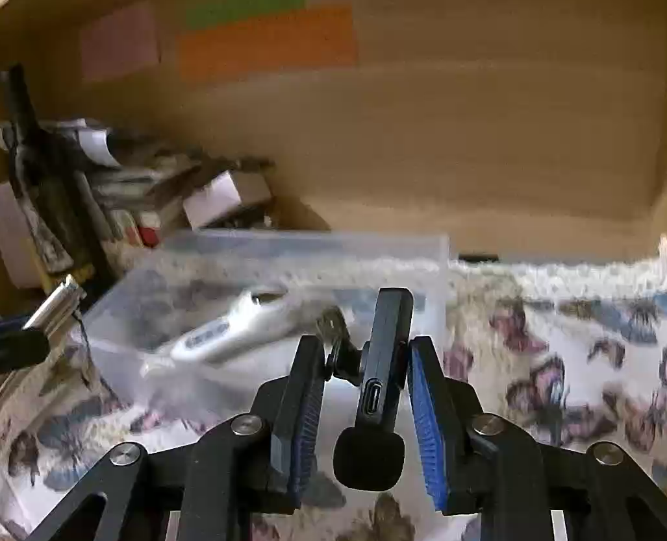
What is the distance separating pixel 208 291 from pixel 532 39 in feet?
1.324

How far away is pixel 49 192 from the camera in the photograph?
12.65 inches

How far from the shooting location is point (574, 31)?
0.887ft

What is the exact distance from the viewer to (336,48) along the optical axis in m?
0.350

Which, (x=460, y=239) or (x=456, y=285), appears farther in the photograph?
(x=460, y=239)

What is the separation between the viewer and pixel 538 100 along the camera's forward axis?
32.1cm

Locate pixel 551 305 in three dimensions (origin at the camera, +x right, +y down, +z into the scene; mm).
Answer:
(193, 33, 318)

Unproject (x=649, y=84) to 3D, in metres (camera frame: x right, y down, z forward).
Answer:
(0.304, -0.179, 0.266)

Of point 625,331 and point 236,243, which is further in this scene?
point 236,243

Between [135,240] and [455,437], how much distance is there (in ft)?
1.374

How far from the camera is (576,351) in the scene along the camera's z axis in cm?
26.7

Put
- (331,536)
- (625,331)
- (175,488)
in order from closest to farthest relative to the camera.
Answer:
(175,488) < (331,536) < (625,331)

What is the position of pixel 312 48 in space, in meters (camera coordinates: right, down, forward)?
(-0.024, -0.220, 0.356)

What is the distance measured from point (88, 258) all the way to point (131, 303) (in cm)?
11.7

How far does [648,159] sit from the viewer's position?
307 mm

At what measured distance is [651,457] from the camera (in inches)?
6.88

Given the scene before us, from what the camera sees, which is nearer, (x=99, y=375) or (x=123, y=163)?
(x=99, y=375)

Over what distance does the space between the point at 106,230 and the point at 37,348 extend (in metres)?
0.275

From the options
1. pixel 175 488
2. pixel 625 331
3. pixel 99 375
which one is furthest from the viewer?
pixel 99 375

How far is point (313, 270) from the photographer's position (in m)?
0.397

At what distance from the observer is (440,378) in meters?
0.096

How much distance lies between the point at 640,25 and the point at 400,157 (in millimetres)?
291

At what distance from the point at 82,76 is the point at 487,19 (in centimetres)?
52.0
